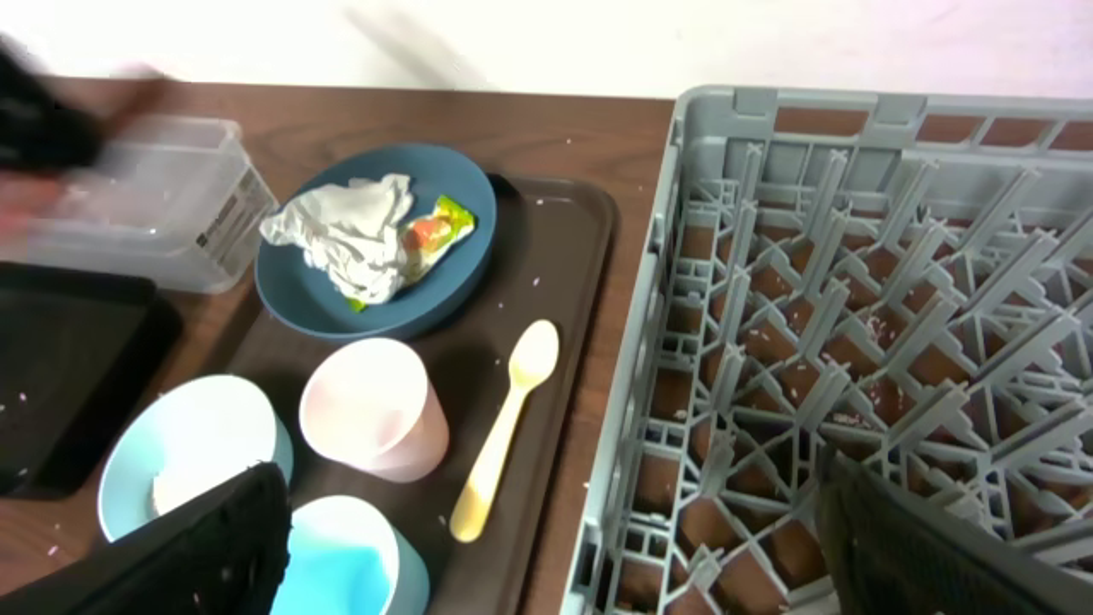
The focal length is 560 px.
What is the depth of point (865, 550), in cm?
8.3
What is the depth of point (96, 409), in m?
0.41
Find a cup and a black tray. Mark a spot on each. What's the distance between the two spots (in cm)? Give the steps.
Cup: pixel (373, 424), depth: about 36.8 cm
Black tray: pixel (89, 323), depth: about 50.0 cm
Gap in the image plane: about 30.6 cm
Depth gap = 50.0 - 36.8 = 13.2 cm
Distance = sqrt(gap in the image plane^2 + depth gap^2) = sqrt(30.6^2 + 13.2^2) = 33.3 cm
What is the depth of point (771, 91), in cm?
39.3
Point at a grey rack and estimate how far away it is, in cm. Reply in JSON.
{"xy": [859, 318], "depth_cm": 38.0}
